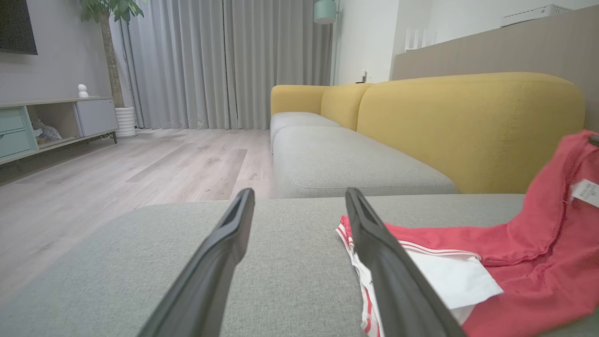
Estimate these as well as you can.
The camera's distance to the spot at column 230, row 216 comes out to 3 inches.
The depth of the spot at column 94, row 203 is 47 inches.
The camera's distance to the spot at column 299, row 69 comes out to 137 inches.
